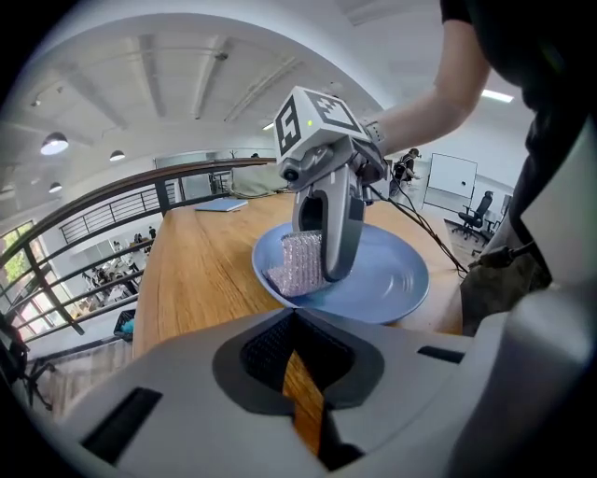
**Question:** what is distance of the spot at x=211, y=133 to the camera
(A) 12992 mm (B) 3899 mm (C) 2136 mm (D) 7117 mm
**Answer:** B

**Question:** Judging from the image, how far is the spot at x=373, y=213 from the spot at x=269, y=173?
(A) 968 mm (B) 599 mm
**Answer:** B

**Question:** What's the distance to the spot at x=373, y=213 from the camera position?
(A) 260 mm (B) 846 mm (C) 469 mm (D) 1527 mm
**Answer:** C

**Question:** Does the spot at x=184, y=165 appear closer to the camera than the spot at x=284, y=279 in this picture?
(A) No (B) Yes
**Answer:** A

**Question:** the depth at the spot at x=299, y=287?
(A) 203 mm (B) 68 mm (C) 118 mm (D) 40 mm
**Answer:** C

